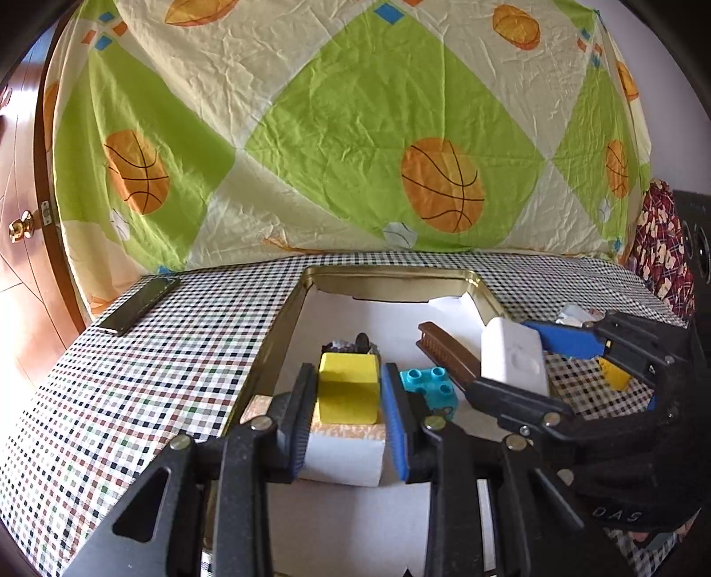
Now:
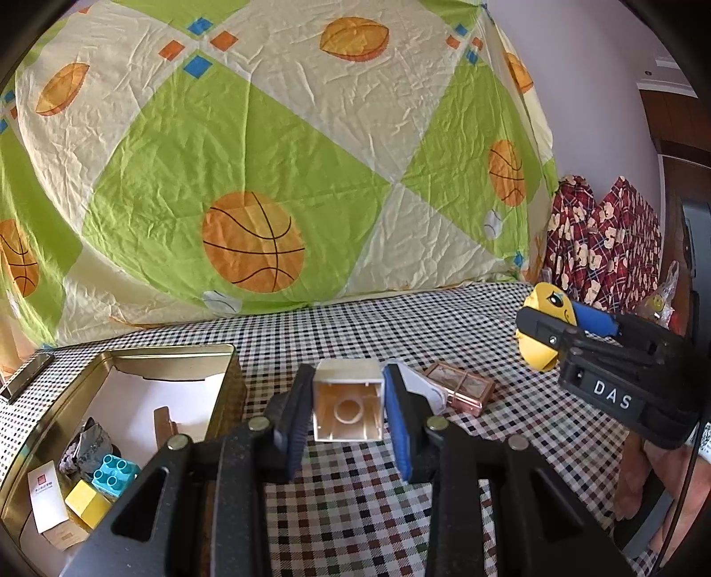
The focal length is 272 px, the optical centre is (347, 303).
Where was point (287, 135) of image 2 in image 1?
[477, 99]
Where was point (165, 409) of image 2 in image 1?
[430, 324]
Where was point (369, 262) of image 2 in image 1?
[525, 222]
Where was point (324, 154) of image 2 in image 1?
[504, 124]
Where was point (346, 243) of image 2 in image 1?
[512, 202]
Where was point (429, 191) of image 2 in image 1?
[569, 172]
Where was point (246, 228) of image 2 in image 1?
[441, 172]
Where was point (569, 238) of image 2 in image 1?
[653, 235]
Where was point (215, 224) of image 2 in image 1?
[415, 161]
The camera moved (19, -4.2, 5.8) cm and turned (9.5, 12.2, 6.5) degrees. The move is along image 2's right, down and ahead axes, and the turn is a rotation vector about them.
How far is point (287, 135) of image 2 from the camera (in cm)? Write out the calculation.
In image 1: (477, 99)
Lens distortion: too large to triangulate
Estimated depth ~ 34.1 cm
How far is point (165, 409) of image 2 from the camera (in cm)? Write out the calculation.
In image 1: (430, 324)
Lens distortion: too large to triangulate
Estimated depth ~ 19.0 cm
